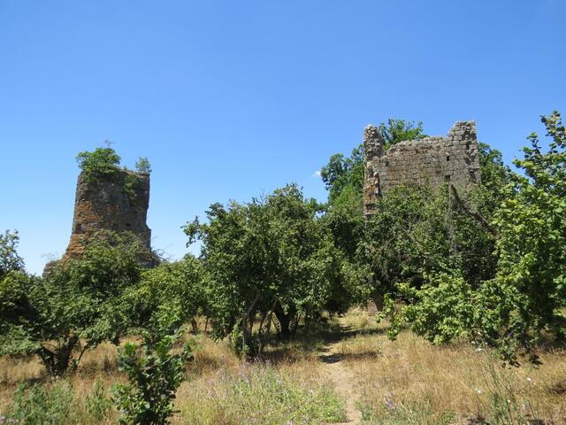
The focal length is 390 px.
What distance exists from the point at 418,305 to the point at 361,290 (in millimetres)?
7837

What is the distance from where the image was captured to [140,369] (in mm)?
4082

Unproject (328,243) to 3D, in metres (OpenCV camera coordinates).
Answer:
(1.38, 0.95, 11.84)

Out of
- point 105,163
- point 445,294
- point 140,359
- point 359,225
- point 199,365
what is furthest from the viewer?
point 105,163

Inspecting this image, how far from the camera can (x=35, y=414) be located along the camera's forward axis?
4551 millimetres

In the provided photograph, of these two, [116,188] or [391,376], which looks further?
[116,188]

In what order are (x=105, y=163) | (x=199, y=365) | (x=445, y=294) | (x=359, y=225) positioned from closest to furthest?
(x=445, y=294)
(x=199, y=365)
(x=359, y=225)
(x=105, y=163)

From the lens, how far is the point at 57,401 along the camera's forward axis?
512 centimetres

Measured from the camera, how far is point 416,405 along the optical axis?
5.03 meters

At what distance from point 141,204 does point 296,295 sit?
53.4 ft

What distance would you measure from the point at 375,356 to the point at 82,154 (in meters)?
20.2

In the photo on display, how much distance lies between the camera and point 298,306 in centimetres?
1106

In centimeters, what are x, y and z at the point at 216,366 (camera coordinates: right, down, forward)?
(-174, 400, 1022)

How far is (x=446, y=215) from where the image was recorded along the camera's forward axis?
1108 centimetres

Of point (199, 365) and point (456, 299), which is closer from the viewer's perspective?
point (456, 299)

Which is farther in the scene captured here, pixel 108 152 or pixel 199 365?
pixel 108 152

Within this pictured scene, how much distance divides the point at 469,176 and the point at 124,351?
1504cm

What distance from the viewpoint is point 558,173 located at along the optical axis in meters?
4.76

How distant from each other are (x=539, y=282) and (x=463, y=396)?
2.28m

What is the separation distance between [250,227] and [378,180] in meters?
8.43

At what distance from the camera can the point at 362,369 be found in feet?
27.7

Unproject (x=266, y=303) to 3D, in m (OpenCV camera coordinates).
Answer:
(-0.45, 2.51, 10.85)

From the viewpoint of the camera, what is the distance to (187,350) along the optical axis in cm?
433
